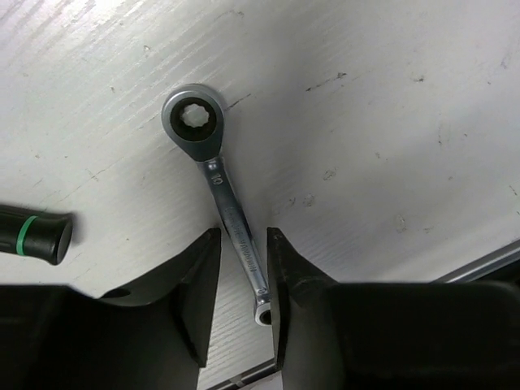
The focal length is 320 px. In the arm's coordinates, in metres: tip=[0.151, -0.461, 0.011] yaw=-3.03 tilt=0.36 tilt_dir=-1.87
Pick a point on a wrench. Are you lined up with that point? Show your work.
Wrench: pixel (199, 138)
Spot straight below the gripper: (242, 233)
Gap right in the image ≈ -0.016 m
Gap up in the image ≈ 0.050 m
Image right, in the arm's axes = (cos(yaw), sin(yaw)) = (cos(-3.03), sin(-3.03)) = (-0.994, -0.111)
Image up, in the arm's axes = (-sin(yaw), cos(yaw)) = (0.111, -0.994)
Move = gap right · image right + gap up · image up = -0.016 · (-0.994, -0.111) + 0.050 · (0.111, -0.994) = (0.021, -0.048) m
Goal = tip + move = (0.151, -0.461) + (0.021, -0.048) = (0.172, -0.509) m
Length of the move = √(0.021² + (-0.048)²) = 0.052 m
Lined up (within 0.02 m)? 0.052 ≥ 0.02, so no
